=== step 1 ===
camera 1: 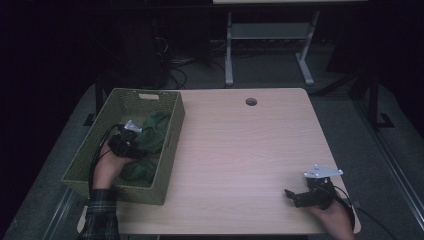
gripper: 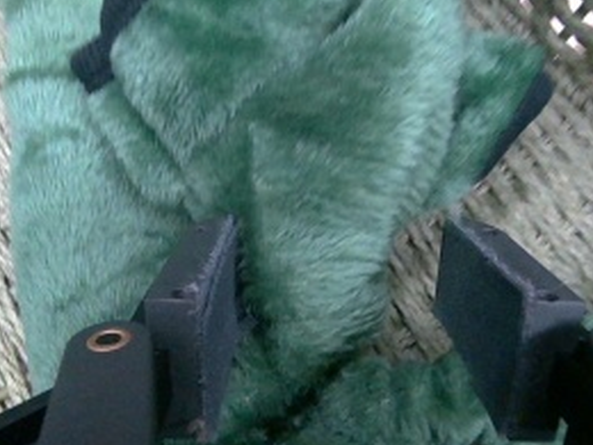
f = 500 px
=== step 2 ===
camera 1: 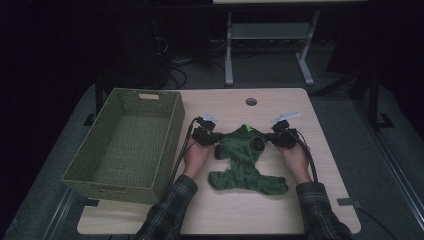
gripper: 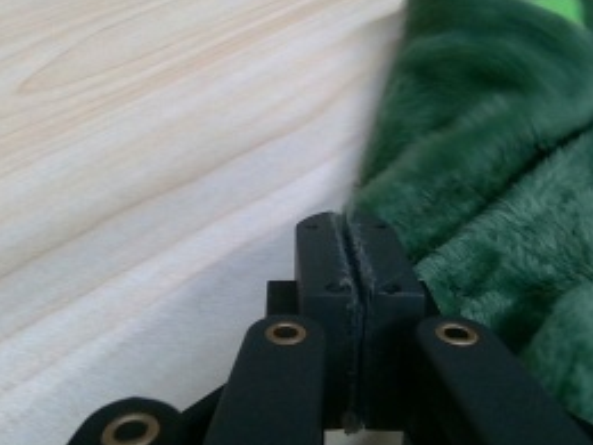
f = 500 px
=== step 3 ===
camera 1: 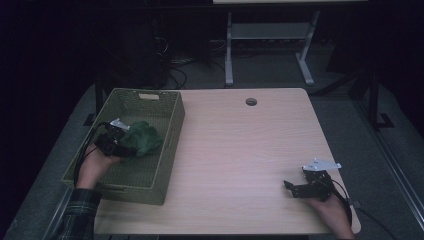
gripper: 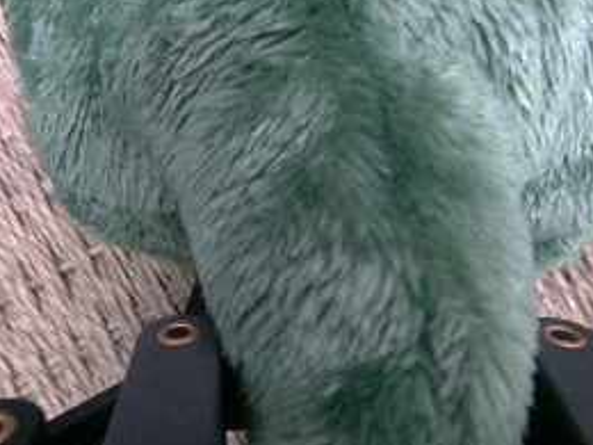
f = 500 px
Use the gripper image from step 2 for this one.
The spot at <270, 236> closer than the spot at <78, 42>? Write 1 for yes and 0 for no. 1
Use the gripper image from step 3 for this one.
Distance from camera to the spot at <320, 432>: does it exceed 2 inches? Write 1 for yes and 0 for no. 1
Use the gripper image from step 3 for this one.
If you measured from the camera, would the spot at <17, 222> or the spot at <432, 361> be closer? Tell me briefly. Should be the spot at <432, 361>.
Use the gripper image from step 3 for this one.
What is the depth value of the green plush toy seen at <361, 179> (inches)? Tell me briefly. Around 2.5 inches.
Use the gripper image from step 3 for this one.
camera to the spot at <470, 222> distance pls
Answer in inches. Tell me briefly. Around 2.5 inches.
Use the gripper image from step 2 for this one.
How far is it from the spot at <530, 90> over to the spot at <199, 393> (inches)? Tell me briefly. Estimated: 4.1 inches.
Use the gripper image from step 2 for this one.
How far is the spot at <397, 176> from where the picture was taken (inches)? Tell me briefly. The camera is 4.5 inches from the spot at <397, 176>.
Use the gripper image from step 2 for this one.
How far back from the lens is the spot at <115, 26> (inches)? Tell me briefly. Close to 6.3 inches.
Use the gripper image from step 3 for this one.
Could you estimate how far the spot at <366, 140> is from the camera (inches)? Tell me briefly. I'd say 2.5 inches.
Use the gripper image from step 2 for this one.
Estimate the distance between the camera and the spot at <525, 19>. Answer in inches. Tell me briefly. About 5.0 inches from the camera.
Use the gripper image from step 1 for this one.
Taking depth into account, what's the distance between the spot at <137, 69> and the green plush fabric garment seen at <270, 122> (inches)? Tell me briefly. Somewhere around 1.4 inches.
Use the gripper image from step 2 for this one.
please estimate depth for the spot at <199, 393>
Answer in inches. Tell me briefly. I'd say 4.4 inches.
